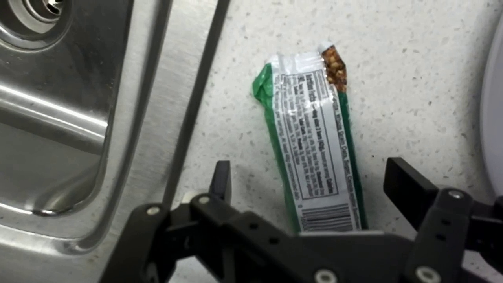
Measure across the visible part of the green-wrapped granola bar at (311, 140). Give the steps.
True size ~ 4.0 cm
Endpoints: (272, 146), (350, 135)
Size in the image = sqrt((350 - 272)**2 + (146 - 135)**2) = 79 px
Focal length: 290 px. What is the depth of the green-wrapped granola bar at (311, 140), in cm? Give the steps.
Distance = focal length * true size / size in the image = 290 * 4.0 / 79 = 14.7 cm
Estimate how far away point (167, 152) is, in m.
0.176
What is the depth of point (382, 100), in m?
0.159
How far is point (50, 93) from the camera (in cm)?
29.3
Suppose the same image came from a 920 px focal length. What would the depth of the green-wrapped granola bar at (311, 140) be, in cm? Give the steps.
Distance = focal length * true size / size in the image = 920 * 4.0 / 79 = 46.6 cm
